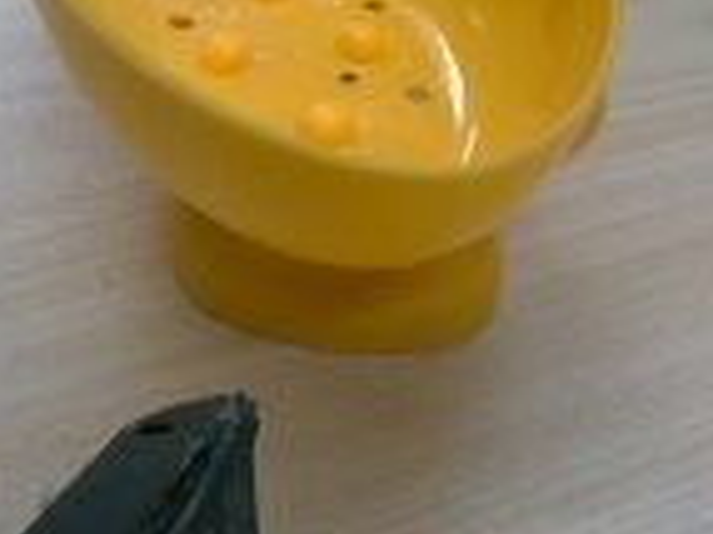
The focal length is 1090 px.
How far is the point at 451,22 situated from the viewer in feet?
0.583

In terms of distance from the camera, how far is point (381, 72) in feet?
0.563

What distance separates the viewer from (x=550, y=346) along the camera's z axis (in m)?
0.168

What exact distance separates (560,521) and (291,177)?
63mm

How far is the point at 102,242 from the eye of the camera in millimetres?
175

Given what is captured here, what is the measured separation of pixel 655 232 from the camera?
0.623ft

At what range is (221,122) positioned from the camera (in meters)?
0.115

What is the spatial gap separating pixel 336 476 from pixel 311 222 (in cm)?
4.1

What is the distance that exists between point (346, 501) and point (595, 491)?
3.6cm

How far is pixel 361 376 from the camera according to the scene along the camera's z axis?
0.527 feet

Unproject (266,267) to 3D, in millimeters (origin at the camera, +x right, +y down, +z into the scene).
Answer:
(-12, 0, 157)

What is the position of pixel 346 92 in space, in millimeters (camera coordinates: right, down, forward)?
(-1, -26, 167)

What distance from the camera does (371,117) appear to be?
16.4 cm

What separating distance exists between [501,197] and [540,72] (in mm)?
38

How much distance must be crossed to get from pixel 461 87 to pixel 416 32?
0.047ft

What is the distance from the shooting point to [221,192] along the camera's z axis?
12.7 centimetres

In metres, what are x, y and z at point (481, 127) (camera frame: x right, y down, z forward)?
(0.019, -0.021, 0.164)
